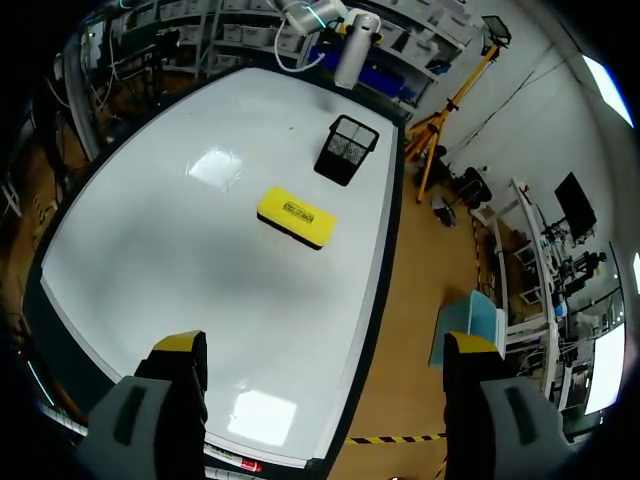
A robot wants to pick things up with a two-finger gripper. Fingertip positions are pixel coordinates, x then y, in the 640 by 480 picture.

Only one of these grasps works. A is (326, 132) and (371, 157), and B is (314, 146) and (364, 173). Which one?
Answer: A

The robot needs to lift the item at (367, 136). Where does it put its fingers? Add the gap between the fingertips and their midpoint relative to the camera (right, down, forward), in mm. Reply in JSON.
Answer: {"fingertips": [[327, 131], [371, 155]], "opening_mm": 90, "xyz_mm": [43, -179, 338]}

